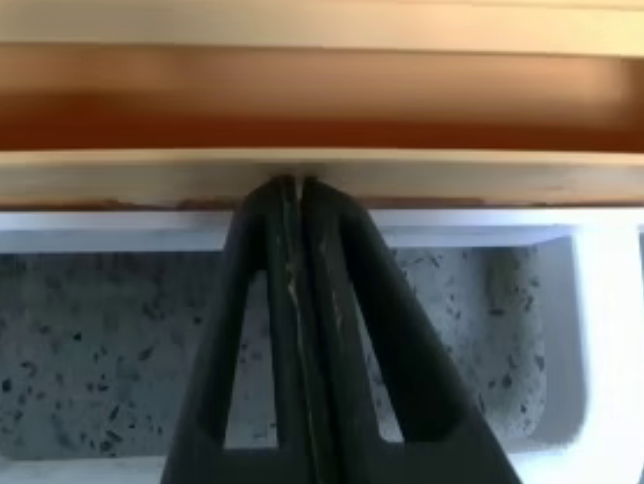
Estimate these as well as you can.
Give me the range from the camera to the surface at (x=545, y=168). (in inches)
about 4.7 inches
What's the camera depth reading for the surface at (x=117, y=259), in inches?
about 6.9 inches
Please report the distance between the lens and the surface at (x=463, y=82). (in inches)
about 5.9 inches
How far into the scene is the surface at (x=184, y=331), counting from the camera, in inches?
about 6.9 inches
How far off is the surface at (x=626, y=222) from whoever took this picture, in inches?
about 5.9 inches
Distance from the surface at (x=117, y=259) to the surface at (x=545, y=168), in inches?
about 3.9 inches
